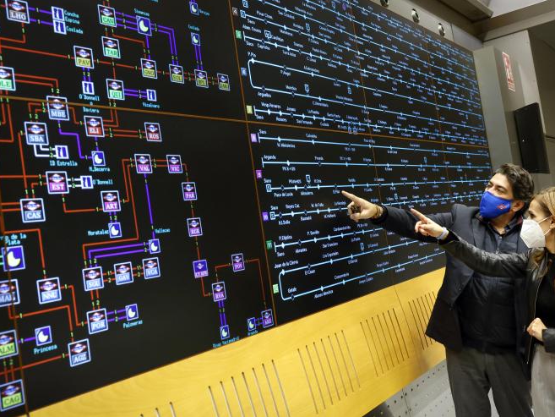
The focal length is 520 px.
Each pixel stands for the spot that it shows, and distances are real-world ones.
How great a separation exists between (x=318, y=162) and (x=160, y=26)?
3.64 ft

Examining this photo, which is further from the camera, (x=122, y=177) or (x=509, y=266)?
(x=509, y=266)

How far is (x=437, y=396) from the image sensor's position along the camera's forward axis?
12.3 ft

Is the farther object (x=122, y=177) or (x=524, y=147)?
(x=524, y=147)

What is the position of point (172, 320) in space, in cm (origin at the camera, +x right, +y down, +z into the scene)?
(-39, 42, 194)

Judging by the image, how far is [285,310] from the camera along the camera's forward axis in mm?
2457

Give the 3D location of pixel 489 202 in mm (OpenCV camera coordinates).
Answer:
(1195, -33, 2894)

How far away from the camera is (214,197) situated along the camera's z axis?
2.21 meters

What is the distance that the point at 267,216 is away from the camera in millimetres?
2454

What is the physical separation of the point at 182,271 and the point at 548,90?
19.7 feet

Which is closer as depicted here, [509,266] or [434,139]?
[509,266]

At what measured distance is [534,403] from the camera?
2.45 meters

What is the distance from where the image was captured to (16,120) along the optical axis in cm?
162

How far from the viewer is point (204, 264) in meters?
2.11

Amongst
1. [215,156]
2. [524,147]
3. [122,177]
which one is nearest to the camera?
[122,177]

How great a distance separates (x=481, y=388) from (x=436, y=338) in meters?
0.35

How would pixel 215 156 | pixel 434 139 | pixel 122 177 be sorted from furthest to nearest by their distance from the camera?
pixel 434 139 → pixel 215 156 → pixel 122 177

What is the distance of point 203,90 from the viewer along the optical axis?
224 centimetres

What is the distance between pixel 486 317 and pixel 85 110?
90.1 inches

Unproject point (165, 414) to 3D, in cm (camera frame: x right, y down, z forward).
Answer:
(-39, 73, 184)

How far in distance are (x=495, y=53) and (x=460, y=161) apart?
1469 millimetres

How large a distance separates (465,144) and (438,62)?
0.76 metres

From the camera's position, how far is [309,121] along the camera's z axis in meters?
2.84
